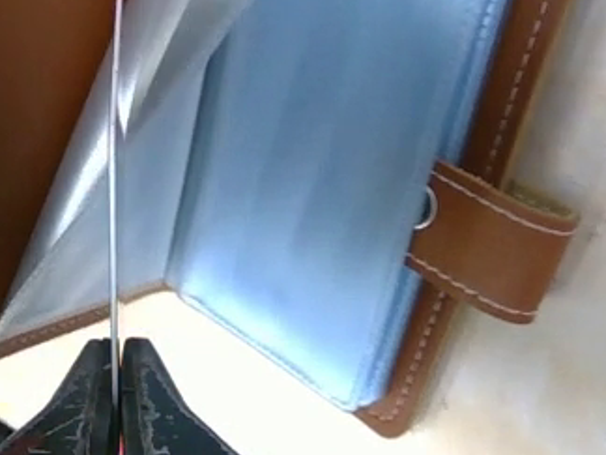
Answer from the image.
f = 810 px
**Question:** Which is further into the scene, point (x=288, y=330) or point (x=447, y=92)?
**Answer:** Point (x=288, y=330)

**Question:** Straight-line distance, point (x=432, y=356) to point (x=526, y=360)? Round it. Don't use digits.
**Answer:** Two centimetres

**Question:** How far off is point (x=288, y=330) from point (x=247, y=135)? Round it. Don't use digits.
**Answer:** Four centimetres

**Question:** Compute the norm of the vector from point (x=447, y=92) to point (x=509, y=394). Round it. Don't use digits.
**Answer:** Six centimetres

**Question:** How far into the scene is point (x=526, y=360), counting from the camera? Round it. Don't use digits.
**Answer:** Seventeen centimetres

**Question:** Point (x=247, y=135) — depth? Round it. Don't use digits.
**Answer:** Seventeen centimetres

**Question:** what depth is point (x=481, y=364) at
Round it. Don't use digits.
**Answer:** Seventeen centimetres

